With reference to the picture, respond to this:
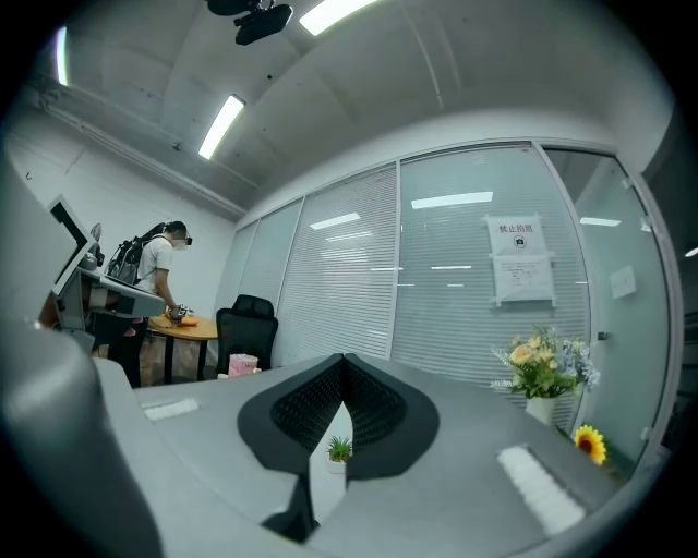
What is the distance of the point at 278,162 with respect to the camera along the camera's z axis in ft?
8.310

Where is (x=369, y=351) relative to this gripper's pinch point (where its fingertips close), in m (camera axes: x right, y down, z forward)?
(0.132, 0.384, 0.790)

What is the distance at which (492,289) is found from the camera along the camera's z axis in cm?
64.5

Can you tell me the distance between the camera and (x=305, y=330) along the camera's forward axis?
3.915ft

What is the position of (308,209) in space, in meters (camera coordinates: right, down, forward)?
(-0.413, -0.695, 1.639)

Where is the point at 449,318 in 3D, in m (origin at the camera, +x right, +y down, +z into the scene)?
(0.508, 0.213, 0.727)

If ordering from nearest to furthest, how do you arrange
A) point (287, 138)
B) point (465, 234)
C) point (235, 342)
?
point (465, 234) → point (235, 342) → point (287, 138)

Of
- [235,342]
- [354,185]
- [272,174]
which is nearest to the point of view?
[235,342]

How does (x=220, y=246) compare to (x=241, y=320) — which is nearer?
(x=241, y=320)

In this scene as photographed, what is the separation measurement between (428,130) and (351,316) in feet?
5.509

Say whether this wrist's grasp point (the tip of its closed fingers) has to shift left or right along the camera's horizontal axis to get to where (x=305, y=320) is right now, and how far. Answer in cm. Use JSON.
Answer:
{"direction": "left", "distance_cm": 31.2}

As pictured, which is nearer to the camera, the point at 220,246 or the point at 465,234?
the point at 465,234

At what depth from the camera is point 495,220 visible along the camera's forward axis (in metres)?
0.689

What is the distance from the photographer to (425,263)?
866 millimetres

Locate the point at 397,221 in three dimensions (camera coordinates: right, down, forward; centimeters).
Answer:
(32.5, -35.2, 101.7)

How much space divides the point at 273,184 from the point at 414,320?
2947 millimetres

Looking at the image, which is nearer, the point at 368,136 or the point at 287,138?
the point at 368,136

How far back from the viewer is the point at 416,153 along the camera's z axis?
1060mm

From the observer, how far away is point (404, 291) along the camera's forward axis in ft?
2.923

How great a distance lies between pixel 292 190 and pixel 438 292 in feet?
6.777

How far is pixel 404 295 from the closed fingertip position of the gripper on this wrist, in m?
0.845

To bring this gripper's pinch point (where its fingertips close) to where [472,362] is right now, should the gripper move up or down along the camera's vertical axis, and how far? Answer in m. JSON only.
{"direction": "down", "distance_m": 0.354}

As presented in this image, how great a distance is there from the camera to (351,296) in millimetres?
1061

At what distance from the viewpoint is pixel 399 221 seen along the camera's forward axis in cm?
101.5

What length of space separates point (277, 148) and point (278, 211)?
1.333 metres

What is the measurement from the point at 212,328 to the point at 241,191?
3.114 m

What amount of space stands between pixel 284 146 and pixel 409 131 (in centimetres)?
207.1
